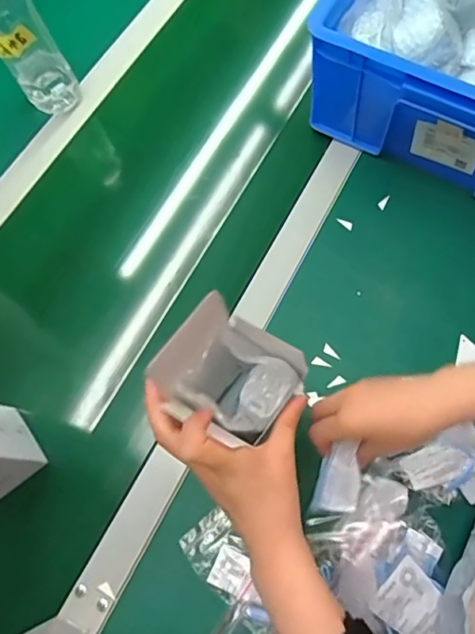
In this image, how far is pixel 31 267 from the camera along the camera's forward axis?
113.4 centimetres

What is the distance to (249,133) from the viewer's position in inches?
25.60

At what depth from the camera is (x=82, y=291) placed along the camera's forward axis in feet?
3.976

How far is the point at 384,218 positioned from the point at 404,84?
0.169 meters

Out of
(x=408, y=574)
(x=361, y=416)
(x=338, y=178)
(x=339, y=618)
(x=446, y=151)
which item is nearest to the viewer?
(x=339, y=618)

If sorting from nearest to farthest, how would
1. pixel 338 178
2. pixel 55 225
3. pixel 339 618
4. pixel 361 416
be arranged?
pixel 339 618 < pixel 361 416 < pixel 338 178 < pixel 55 225

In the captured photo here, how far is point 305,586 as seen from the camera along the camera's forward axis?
13.91 inches

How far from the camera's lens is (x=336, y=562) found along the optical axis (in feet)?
1.583

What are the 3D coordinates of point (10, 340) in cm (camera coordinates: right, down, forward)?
(-33.8, 2.8, 84.3)

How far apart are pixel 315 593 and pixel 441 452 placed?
21.1 centimetres

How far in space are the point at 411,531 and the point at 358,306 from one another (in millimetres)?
233

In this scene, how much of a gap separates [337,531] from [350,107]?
454 mm

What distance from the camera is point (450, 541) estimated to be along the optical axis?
1.595 feet

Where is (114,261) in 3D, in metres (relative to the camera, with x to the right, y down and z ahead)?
(-0.280, -0.140, 1.250)

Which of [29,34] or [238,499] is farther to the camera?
[29,34]

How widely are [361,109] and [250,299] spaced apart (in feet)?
0.846

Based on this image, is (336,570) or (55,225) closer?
(336,570)

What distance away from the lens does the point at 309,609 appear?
0.349 m

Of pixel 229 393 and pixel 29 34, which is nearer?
pixel 229 393

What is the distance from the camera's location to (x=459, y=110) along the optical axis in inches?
18.64

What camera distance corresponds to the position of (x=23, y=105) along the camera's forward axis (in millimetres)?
700

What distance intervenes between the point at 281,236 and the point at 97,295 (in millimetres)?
744

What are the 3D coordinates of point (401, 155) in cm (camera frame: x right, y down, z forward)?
(20.8, -20.4, 60.6)
